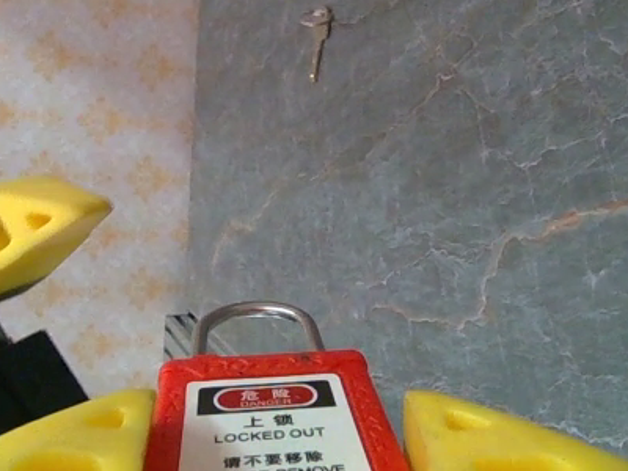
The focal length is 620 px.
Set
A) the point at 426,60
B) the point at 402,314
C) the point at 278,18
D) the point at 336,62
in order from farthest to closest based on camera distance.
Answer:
1. the point at 278,18
2. the point at 336,62
3. the point at 402,314
4. the point at 426,60

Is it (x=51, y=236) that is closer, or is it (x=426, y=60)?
(x=51, y=236)

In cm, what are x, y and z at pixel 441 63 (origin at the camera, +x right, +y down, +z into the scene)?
(6.7, -9.0, 31.8)

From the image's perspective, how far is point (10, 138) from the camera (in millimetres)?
687

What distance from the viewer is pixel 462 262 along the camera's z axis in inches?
12.16

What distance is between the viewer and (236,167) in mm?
583

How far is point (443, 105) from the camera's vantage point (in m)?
0.317

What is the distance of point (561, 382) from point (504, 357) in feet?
0.102

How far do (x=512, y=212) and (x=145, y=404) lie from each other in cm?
22.6

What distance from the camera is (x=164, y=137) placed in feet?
2.529

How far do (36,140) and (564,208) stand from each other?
62.7cm

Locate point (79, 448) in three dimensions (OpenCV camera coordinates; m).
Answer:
(-0.028, 0.025, 0.074)

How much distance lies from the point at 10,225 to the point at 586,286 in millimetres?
207

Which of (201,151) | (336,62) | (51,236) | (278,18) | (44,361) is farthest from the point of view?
(201,151)

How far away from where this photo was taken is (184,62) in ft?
2.512

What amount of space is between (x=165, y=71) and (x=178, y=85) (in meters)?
0.024

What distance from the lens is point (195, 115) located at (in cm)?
69.6

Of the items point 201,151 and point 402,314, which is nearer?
point 402,314

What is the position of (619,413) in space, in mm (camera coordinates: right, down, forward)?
(113, 65, 235)

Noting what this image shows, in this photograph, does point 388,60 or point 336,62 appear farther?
point 336,62

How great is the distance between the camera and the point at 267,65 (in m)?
0.515

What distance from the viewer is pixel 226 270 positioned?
607mm

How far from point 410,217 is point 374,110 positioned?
0.075 m
